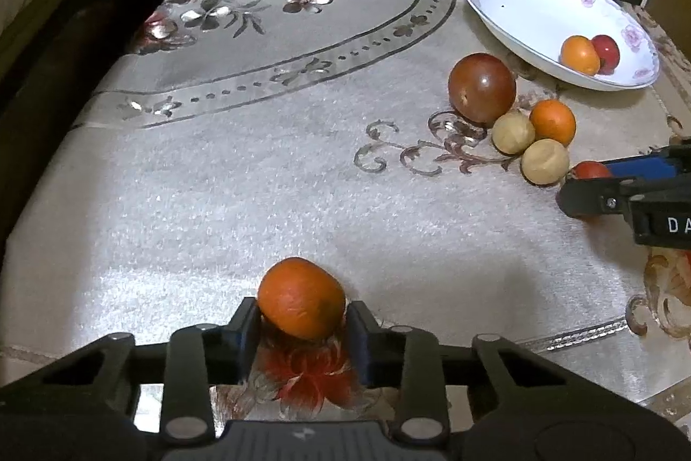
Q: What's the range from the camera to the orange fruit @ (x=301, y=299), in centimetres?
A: Somewhere near 13.5 cm.
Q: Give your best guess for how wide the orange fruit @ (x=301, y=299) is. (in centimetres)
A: About 3.2 cm, judging by the image.
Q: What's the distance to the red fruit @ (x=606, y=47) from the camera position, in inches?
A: Maybe 8.8 in.
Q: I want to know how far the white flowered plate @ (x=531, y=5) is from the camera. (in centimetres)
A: I'd say 28.9 cm.
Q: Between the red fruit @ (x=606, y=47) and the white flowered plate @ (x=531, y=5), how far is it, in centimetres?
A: Around 9.5 cm, point to point.
